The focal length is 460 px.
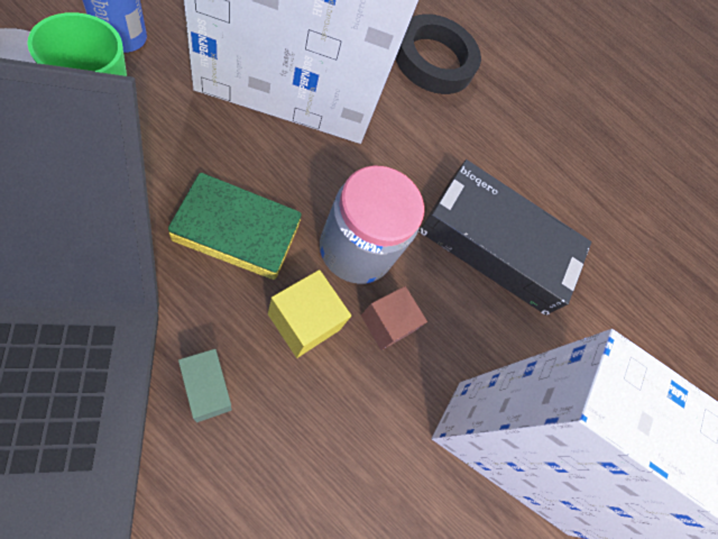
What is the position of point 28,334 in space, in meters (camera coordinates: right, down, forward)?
(-0.264, 0.052, 0.371)

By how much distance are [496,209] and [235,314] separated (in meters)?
0.293

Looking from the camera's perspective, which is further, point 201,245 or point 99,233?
point 201,245

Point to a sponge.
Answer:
(235, 226)

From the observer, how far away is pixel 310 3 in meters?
0.392

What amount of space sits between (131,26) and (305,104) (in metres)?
0.194

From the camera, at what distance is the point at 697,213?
2.089 ft

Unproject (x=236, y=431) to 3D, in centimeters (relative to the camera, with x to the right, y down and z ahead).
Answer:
(-10.4, 13.7, 39.4)

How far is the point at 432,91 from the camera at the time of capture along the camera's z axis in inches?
23.56

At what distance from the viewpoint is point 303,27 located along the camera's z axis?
0.414 meters

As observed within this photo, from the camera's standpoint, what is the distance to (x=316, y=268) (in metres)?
0.468

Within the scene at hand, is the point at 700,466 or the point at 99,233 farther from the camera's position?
the point at 99,233

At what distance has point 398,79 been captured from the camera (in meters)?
0.594

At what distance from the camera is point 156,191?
457 millimetres

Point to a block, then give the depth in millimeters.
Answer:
(393, 318), 425 millimeters

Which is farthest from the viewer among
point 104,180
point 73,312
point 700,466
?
point 73,312

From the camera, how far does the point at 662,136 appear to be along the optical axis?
681mm

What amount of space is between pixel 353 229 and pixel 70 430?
0.880ft

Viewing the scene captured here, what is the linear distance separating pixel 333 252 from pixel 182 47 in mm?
311
